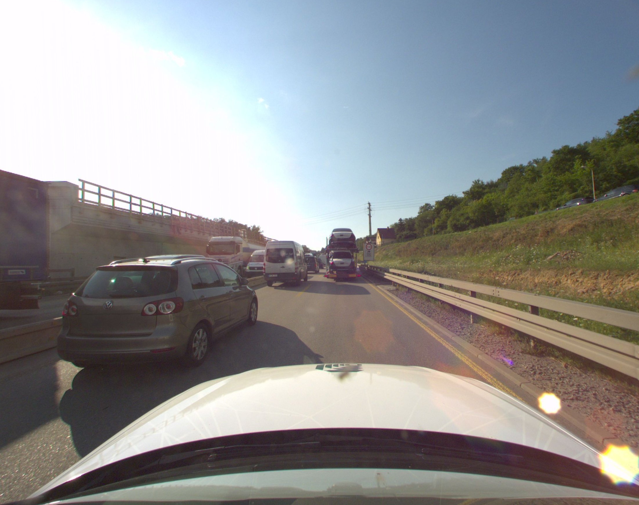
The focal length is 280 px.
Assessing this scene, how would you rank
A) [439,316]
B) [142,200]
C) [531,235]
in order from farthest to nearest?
[531,235] → [142,200] → [439,316]

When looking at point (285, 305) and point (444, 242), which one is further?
point (444, 242)

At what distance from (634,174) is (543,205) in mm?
16442

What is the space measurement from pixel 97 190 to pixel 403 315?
21.3 metres

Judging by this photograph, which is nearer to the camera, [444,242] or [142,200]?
[142,200]

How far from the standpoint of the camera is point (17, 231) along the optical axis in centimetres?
824

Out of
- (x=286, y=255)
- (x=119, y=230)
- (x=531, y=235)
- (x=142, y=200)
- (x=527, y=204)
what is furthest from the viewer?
(x=527, y=204)

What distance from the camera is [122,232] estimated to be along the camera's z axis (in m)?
21.8

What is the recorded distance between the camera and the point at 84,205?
18.5m

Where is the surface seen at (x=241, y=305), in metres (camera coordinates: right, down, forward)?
(-1.63, 1.12, 6.02)

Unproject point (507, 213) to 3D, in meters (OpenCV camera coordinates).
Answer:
(43.61, -8.83, 62.90)

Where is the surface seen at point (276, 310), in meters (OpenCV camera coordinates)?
(-1.28, 1.76, 8.78)

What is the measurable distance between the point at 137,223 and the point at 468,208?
70460 mm

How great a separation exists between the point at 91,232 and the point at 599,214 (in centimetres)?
4167

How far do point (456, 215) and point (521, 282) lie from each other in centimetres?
6727

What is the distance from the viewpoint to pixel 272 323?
683cm

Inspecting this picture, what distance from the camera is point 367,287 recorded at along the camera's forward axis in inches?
590

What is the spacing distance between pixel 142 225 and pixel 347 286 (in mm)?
17987

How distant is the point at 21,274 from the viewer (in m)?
8.36

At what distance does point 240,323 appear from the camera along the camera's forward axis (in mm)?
5958

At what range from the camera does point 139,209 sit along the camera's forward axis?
23.1 m

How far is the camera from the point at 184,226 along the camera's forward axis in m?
29.7

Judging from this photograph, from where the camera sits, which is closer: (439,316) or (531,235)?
(439,316)
